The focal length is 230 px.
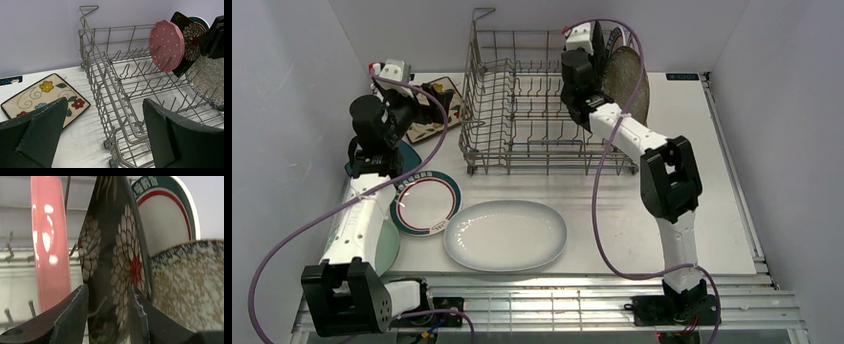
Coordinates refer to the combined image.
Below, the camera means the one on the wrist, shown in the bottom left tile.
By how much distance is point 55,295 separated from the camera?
179mm

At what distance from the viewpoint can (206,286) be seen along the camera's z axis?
0.629ft

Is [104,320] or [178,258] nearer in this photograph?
[178,258]

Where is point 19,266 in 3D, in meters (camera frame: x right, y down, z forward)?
(-0.149, 0.011, 0.375)

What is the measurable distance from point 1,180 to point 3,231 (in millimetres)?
99

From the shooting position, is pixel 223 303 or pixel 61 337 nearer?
pixel 61 337

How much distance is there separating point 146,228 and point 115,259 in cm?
9.3

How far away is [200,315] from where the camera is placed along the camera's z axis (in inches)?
7.86

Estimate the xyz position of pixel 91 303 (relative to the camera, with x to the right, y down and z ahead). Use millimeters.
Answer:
(-28, 60, 314)

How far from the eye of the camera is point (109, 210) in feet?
0.868

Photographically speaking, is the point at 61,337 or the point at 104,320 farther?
the point at 104,320

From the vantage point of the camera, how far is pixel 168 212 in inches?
11.10

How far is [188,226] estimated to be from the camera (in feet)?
0.794

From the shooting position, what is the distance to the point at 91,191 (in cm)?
34.5

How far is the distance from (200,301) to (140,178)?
0.187 metres

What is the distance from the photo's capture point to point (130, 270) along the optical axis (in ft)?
0.740

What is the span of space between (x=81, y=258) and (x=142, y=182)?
14.7cm
